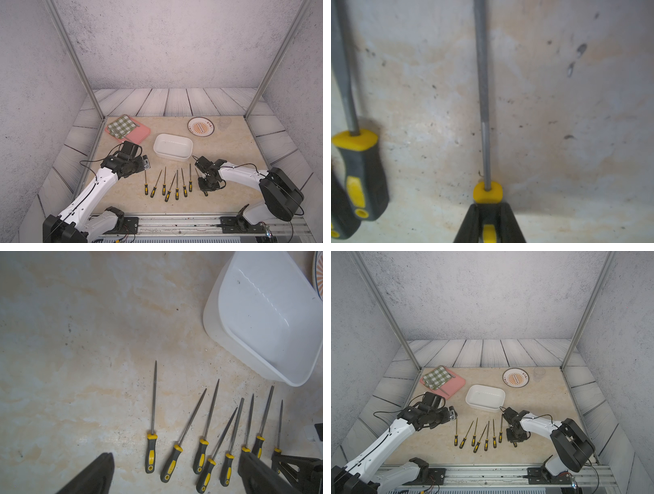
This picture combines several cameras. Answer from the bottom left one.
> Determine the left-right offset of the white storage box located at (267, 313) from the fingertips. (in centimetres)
20.4 cm to the right.
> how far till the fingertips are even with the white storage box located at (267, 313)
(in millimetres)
249 mm.
